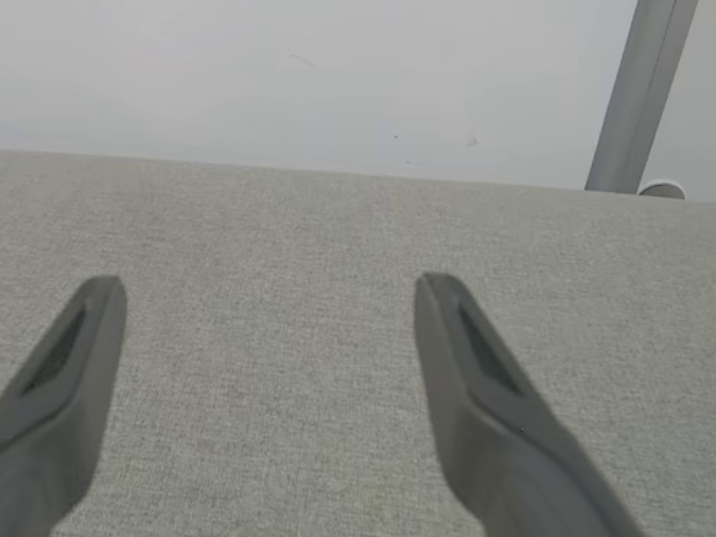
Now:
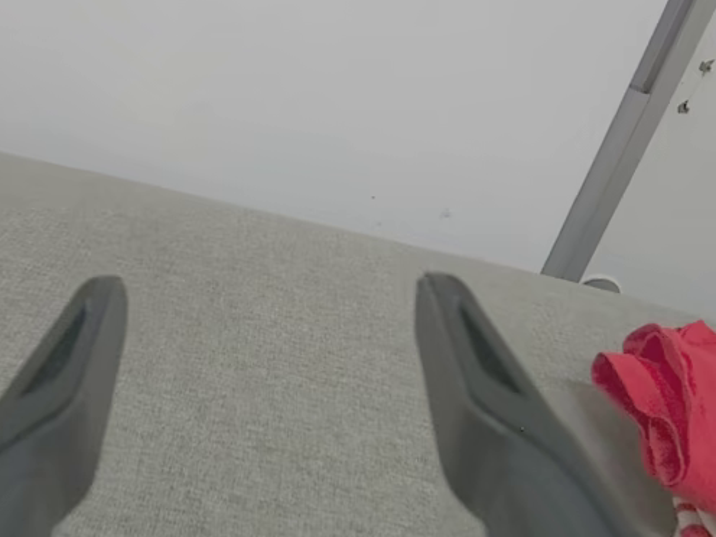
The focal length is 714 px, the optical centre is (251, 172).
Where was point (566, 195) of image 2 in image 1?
[599, 101]
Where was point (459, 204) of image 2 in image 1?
[487, 128]
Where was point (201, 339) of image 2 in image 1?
[183, 299]
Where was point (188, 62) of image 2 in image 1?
[189, 33]
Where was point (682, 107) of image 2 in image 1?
out of view
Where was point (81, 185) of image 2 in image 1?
[82, 169]
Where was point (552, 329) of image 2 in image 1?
[556, 243]
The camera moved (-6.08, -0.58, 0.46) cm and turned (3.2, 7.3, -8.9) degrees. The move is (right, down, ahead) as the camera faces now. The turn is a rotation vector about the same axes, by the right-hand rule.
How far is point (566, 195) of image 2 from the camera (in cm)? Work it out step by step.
Match in image 1: (599, 101)
Lens distortion: small
Without the rotation = (599, 101) rotated by (-3.2, -7.3, 8.9) degrees = (496, 188)
Shift in x = 496 − 566 = -70 px
Pixels from centre = 496 − 251 = 245 px
Depth = (focal length × move right − pixels from centre × move ahead) / shift = (714 × (-6.08) − 245 × 0.46) / (-70) = (-4341.12 − 112.7) / (-70) = -4453.82 / (-70) = 63.6 cm
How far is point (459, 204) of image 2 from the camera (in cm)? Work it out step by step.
Match in image 1: (487, 128)
Lens distortion: small
Without the rotation = (487, 128) rotated by (-3.2, -7.3, 8.9) degrees = (391, 197)
Shift in x = 391 − 459 = -68 px
Pixels from centre = 391 − 251 = 140 px
Depth = (focal length × move right − pixels from centre × move ahead) / shift = (714 × (-6.08) − 140 × 0.46) / (-68) = (-4341.12 − 64.4) / (-68) = -4405.52 / (-68) = 64.8 cm
